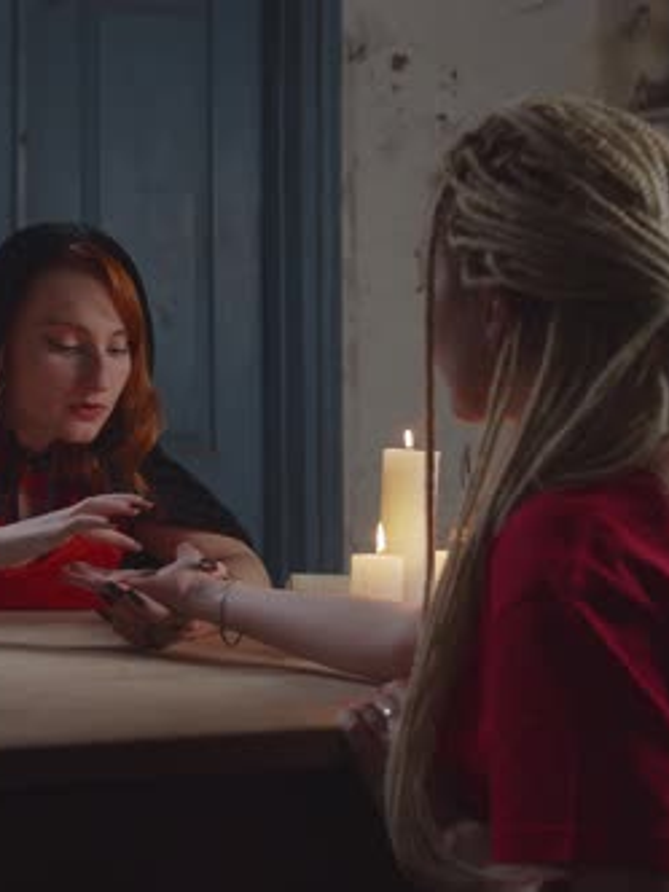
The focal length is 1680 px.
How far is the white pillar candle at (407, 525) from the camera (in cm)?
204.3
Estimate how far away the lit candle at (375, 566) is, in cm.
197.5
